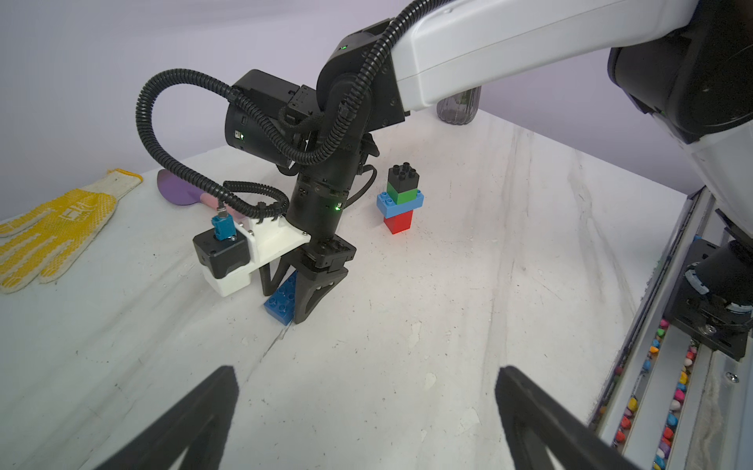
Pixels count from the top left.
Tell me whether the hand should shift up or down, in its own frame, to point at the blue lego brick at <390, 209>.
down
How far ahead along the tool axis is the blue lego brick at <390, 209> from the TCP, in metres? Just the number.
0.290
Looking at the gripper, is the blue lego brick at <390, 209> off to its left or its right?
right
